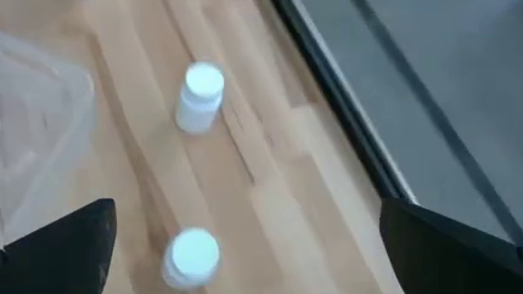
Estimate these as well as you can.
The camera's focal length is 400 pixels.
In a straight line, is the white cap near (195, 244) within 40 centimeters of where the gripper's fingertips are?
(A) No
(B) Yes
(B) Yes
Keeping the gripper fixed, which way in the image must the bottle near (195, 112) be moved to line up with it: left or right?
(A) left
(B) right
(B) right
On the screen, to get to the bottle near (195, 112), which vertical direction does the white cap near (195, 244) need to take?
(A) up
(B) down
(A) up
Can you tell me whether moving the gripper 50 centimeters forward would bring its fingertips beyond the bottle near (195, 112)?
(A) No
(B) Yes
(B) Yes
